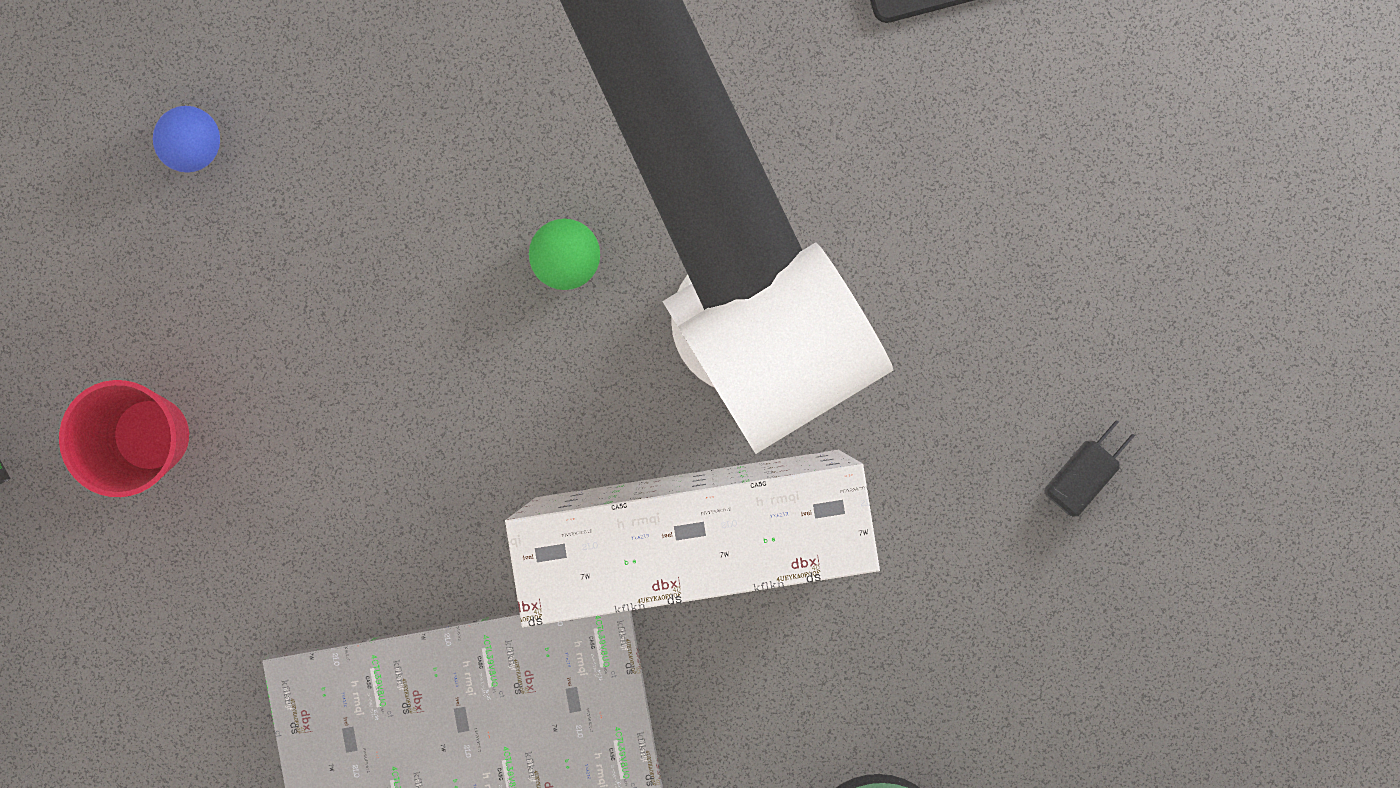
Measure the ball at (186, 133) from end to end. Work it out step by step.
Real size ≈ 3.9 cm
Edge pixels: (186, 106), (186, 172)
Size in the image = 172 - 106 = 66 px
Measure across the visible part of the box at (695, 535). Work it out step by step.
Real size ≈ 18.6 cm
Edge pixels: (512, 565), (869, 508)
Size in the image = √((869 - 512)² + (565 - 508)²) = 362 px
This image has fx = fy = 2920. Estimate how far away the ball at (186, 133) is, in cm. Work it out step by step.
Distance from the camera = focal length · real size / size in the image = 2920 · 3.9 / 66 = 172.5 cm
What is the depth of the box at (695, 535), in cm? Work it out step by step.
Distance from the camera = focal length · real size / size in the image = 2920 · 18.6 / 362 = 150.0 cm
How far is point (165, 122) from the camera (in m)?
1.734
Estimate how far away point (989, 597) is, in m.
1.771
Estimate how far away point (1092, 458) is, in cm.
174.5
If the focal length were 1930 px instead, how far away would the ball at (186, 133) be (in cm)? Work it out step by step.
Distance from the camera = focal length · real size / size in the image = 1930 · 3.9 / 66 = 114.0 cm
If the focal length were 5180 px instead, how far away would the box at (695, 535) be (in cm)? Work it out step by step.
Distance from the camera = focal length · real size / size in the image = 5180 · 18.6 / 362 = 266.2 cm
